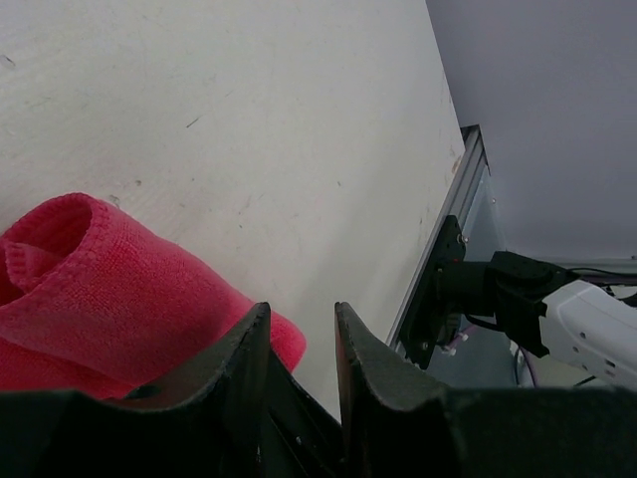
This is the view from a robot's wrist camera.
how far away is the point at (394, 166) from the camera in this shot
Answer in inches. 16.1
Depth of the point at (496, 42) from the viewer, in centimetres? 51.4
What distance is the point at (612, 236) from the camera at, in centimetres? 64.3
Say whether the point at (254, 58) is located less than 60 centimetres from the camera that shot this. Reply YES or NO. YES
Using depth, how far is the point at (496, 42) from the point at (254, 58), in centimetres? 40.6
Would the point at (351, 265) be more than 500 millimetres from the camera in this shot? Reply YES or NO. NO
